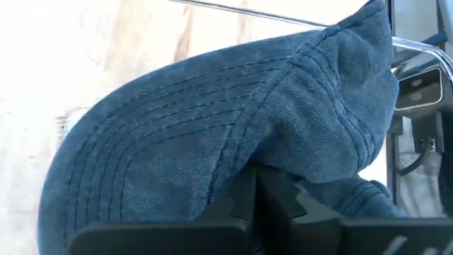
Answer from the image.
Judging by eye, the stitched brim seen at (142, 162) is 93 millimeters from the camera.
When pixel (182, 195) and pixel (99, 50) are compared by camera distance, the farther is pixel (99, 50).
The depth of pixel (404, 98) exceeds that of pixel (335, 109) by 119 millimeters.
